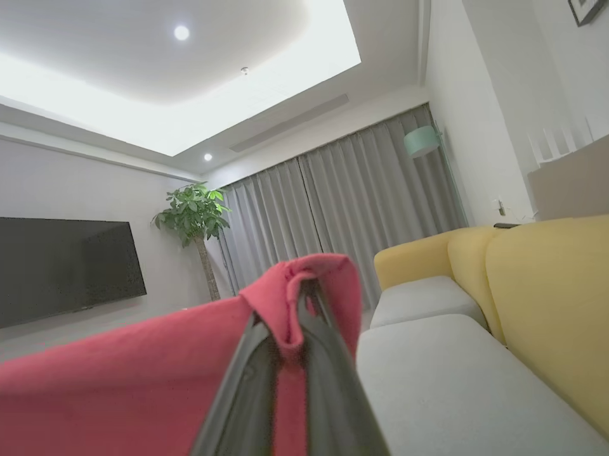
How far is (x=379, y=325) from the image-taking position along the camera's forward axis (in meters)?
1.658

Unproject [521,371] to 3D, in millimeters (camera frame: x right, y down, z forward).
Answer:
(556, 367, 782)

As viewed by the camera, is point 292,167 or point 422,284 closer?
point 422,284

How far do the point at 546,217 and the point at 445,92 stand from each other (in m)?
1.590

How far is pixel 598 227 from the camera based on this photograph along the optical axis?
2.213 feet

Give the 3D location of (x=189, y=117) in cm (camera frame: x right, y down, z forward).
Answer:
(-109.3, -105.2, 300.3)

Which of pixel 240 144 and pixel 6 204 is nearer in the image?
pixel 6 204

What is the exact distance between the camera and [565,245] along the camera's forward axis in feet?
2.349

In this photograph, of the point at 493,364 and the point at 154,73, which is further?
the point at 154,73

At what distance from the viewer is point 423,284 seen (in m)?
2.346

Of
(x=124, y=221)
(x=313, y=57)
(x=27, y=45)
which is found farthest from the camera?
(x=124, y=221)

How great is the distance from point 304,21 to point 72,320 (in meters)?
2.729

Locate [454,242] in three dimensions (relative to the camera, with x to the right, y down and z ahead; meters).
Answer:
(1.049, 0.103, 2.233)

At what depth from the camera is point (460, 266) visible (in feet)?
6.515

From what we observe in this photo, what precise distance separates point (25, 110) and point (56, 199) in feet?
2.190

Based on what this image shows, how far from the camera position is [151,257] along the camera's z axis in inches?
119.70

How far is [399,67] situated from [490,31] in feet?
5.521

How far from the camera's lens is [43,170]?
7.839ft

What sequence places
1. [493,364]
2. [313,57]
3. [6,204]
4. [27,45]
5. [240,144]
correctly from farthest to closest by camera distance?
[240,144], [313,57], [6,204], [27,45], [493,364]

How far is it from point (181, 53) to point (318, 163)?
6.563 ft

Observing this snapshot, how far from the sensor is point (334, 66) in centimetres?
283.2

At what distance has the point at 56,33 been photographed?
1828mm

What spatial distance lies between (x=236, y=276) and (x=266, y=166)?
1524mm
